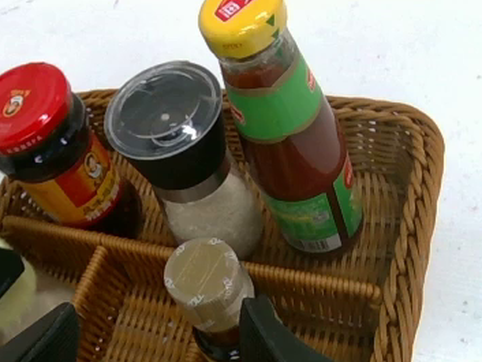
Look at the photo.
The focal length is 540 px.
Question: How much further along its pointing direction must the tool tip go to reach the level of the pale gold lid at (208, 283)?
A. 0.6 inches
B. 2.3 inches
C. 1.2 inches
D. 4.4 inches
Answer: C

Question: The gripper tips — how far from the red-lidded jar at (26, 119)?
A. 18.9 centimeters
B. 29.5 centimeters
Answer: A

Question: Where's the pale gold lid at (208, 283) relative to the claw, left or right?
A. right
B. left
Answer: A

